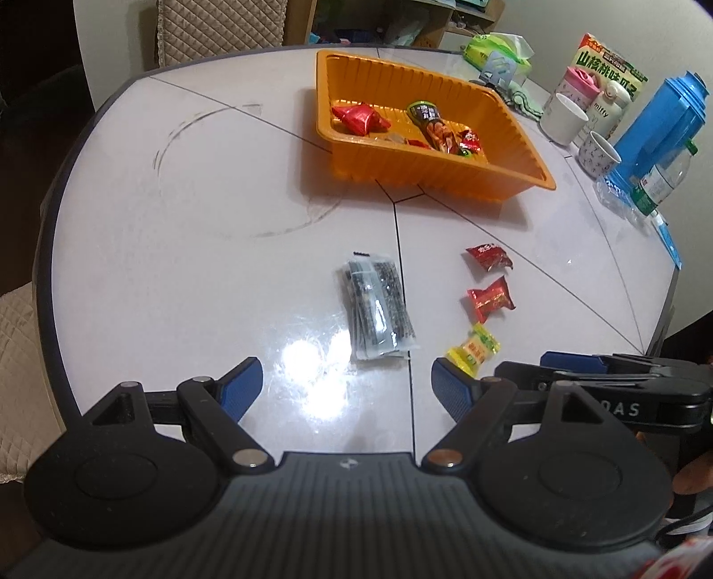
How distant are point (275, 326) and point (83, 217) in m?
0.231

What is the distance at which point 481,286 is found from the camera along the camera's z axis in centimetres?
30.9

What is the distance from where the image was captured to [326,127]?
0.266 metres

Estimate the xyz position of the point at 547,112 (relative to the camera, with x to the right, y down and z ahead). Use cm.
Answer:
(39.7, -33.8, 51.2)

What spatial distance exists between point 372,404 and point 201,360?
0.129m

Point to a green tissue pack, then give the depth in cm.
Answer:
(498, 45), 56.8 cm

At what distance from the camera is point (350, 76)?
38.6 centimetres

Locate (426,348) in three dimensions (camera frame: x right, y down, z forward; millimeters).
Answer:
(64, 55, 265)

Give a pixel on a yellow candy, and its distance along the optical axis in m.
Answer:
(473, 348), 0.257 m

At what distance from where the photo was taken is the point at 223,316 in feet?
0.788

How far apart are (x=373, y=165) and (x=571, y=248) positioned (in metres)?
0.298

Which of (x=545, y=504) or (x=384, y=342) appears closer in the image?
(x=545, y=504)

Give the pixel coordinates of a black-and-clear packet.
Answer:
(377, 307)

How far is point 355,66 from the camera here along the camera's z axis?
0.376 m

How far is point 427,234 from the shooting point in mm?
325

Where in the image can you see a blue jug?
(664, 124)

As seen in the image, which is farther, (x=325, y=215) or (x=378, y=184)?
(x=378, y=184)

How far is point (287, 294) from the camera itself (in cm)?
26.1

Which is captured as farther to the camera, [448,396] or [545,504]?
[448,396]

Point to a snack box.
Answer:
(613,67)

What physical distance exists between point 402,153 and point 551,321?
0.775ft

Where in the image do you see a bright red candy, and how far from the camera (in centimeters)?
(490, 298), 28.1 centimeters

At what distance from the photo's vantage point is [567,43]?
853 mm
